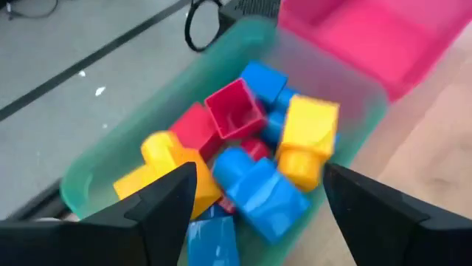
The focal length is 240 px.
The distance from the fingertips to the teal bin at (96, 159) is 11 cm.
